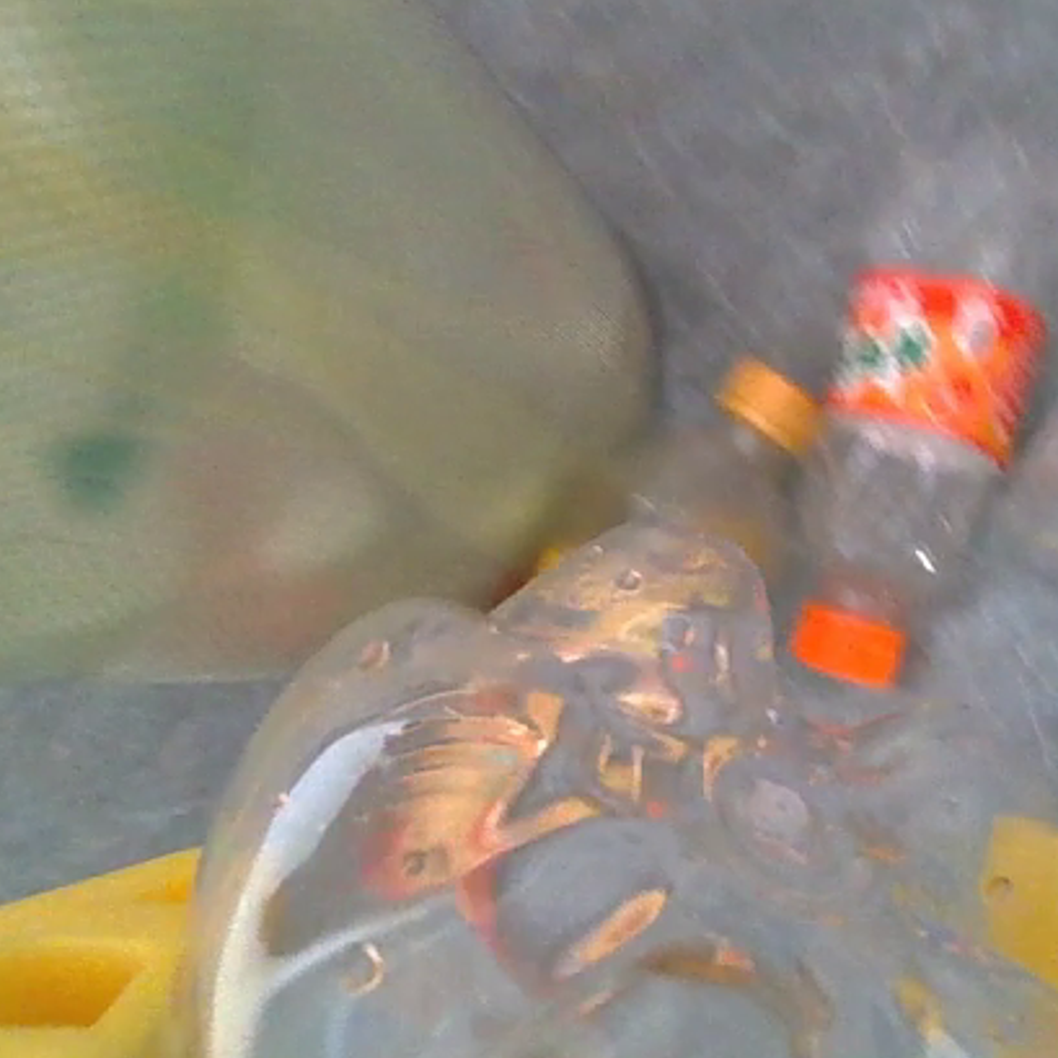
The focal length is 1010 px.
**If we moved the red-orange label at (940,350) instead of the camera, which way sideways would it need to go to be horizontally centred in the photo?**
Left

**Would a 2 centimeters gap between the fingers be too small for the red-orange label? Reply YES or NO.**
YES

